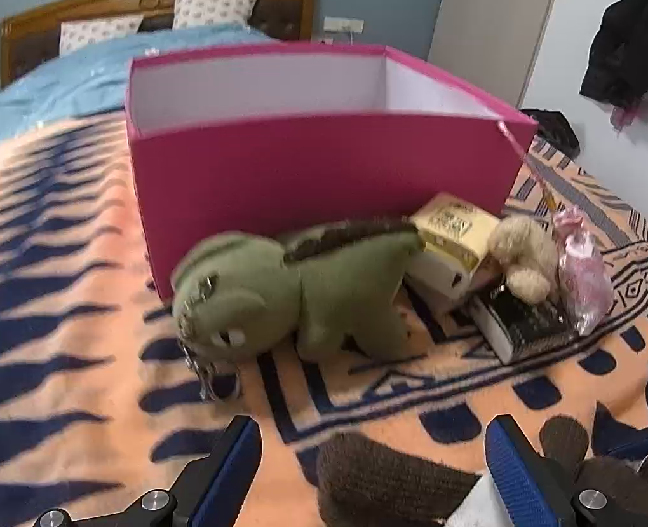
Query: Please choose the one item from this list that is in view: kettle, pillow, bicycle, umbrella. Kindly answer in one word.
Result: Pillow
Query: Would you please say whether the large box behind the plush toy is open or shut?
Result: The large box is open at the top.
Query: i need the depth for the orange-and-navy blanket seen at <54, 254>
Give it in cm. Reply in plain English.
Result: Maybe 24.0 cm.
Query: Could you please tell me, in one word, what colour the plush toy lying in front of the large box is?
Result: Green
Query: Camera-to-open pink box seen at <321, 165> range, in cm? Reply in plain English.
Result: It's 19.9 cm away.
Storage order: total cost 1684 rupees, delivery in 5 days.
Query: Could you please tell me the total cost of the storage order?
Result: 1684 rupees
